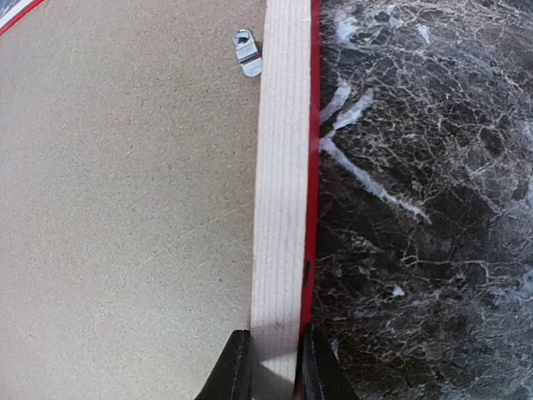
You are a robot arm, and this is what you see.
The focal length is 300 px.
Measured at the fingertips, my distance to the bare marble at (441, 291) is 5.9 cm.
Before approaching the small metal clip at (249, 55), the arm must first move 1.0 cm left and 8.6 cm up.
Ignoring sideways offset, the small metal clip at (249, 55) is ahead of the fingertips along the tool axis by 5.3 cm.
